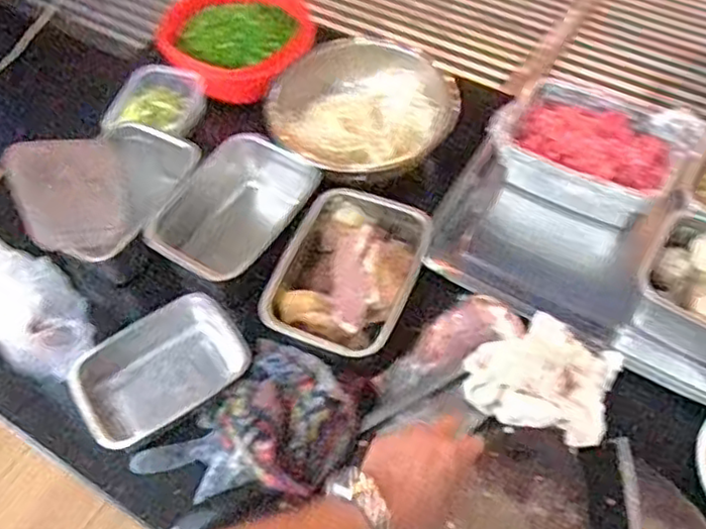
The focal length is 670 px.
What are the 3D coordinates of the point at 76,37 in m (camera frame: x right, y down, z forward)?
(-1.063, -0.871, 2.537)

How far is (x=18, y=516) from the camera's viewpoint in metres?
1.340

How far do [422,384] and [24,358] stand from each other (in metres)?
0.438

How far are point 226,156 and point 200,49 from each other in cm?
25.6

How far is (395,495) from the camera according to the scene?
53.0 cm

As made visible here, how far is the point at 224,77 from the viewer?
3.277 ft

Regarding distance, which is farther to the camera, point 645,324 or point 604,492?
point 645,324

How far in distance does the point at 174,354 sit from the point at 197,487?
16.5 cm

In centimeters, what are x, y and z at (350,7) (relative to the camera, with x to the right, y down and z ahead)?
(-0.9, -96.7, 254.3)

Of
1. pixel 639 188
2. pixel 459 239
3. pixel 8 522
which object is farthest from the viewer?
pixel 8 522

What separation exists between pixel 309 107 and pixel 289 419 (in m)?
0.437

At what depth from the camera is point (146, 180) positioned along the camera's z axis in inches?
35.69

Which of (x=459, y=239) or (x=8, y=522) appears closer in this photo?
(x=459, y=239)

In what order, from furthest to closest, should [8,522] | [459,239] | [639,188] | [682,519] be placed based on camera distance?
[8,522] → [459,239] → [639,188] → [682,519]

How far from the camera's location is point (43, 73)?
8.031 ft

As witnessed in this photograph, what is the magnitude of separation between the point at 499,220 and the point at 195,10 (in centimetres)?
59.2

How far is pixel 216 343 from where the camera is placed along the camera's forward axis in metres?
0.820

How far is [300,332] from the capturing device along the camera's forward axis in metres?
0.749

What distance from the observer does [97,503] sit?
1321 mm

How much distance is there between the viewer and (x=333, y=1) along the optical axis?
2491 mm

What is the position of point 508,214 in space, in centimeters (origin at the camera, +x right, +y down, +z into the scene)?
(21.0, -6.8, 92.3)

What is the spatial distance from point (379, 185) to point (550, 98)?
0.888 ft
